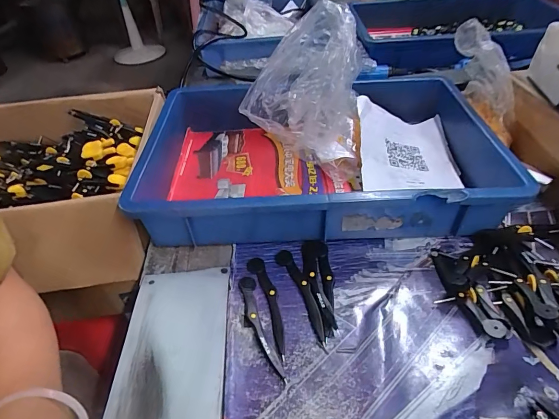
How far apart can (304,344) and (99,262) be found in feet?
0.890

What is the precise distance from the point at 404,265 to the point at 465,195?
3.80 inches

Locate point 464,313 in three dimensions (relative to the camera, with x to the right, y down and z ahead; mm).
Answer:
(181, 102, 358)

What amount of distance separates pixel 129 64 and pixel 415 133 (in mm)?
2154

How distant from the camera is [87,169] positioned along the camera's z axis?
0.481 meters

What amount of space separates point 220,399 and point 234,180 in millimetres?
287

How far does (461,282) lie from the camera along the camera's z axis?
35.0 cm

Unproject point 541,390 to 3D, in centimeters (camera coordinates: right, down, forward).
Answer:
(21.6, 14.9, 30.0)

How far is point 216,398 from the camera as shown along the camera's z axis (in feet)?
0.991

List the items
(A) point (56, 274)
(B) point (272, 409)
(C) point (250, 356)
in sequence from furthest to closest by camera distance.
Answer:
(A) point (56, 274)
(C) point (250, 356)
(B) point (272, 409)

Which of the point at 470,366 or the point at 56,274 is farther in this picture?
the point at 56,274

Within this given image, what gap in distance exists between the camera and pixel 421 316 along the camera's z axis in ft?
1.162

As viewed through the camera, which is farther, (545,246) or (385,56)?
(385,56)

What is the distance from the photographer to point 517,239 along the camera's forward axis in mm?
409

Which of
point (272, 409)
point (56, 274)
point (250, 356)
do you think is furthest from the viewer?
point (56, 274)

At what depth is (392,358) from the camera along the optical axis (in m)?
0.325

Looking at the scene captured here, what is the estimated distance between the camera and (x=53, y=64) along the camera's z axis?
2.196 m

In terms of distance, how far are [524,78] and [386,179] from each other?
232mm

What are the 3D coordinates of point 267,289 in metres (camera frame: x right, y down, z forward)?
(-0.012, 0.083, 0.378)

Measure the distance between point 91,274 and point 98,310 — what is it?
5.23 inches

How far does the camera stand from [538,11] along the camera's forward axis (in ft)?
2.783

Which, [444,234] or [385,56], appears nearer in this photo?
[444,234]

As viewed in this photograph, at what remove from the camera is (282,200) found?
36.5cm
